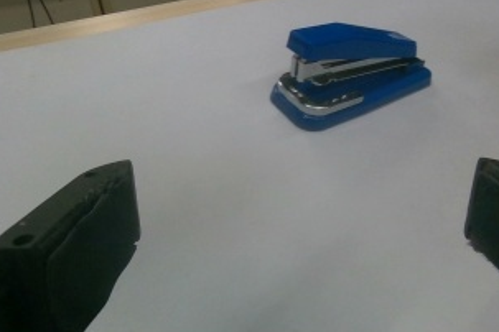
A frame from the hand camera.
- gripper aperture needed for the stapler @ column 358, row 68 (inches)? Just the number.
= 2.7
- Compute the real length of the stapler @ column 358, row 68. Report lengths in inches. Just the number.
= 4.6
